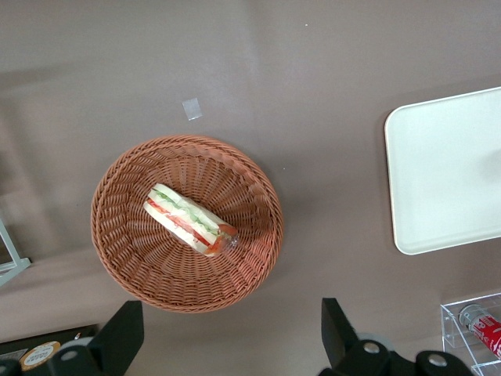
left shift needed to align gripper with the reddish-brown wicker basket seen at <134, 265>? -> Yes.
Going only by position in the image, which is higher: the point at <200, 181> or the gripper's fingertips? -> The point at <200, 181>.
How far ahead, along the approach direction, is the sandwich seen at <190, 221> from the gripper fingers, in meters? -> Approx. 0.258m.
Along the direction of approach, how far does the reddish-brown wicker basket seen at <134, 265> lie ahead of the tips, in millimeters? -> Approx. 333mm.
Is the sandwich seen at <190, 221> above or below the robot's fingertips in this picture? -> Above.
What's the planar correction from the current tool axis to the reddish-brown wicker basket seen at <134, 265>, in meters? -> Left by 0.187m and down by 0.129m.
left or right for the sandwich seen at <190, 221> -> Left.
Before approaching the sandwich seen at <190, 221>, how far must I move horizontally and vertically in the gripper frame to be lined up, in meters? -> Left by 0.073m and down by 0.031m.
